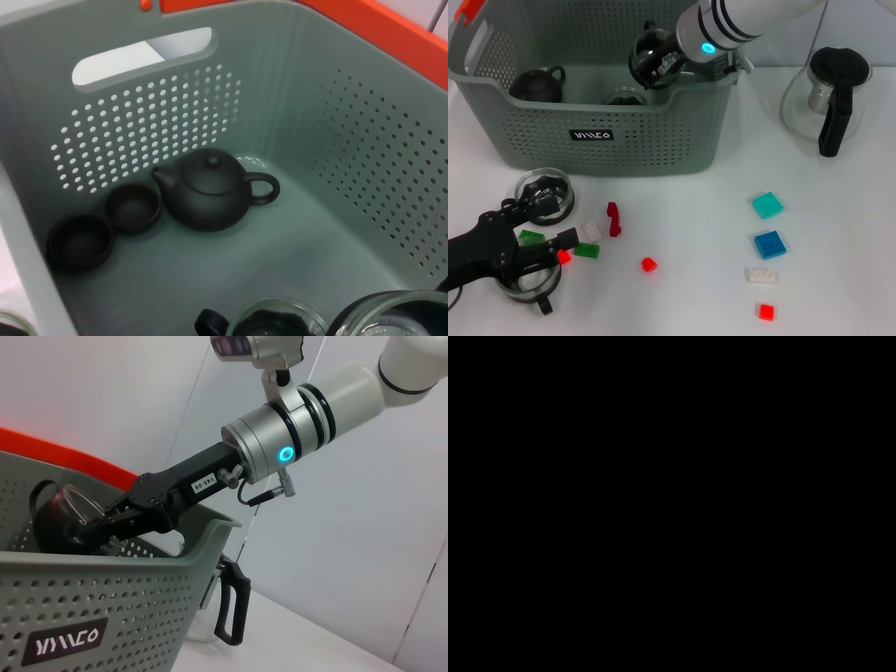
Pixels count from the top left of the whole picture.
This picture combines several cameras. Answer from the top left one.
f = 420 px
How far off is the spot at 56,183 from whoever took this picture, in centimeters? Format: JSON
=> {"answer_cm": 33.0}
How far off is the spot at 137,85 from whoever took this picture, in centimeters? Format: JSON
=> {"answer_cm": 32.5}
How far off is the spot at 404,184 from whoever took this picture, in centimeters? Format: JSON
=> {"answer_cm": 33.2}
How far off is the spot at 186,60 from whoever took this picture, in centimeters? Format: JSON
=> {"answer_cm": 33.9}
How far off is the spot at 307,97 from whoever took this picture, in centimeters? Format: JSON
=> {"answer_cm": 37.2}
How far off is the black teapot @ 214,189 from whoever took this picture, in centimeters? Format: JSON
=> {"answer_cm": 35.5}
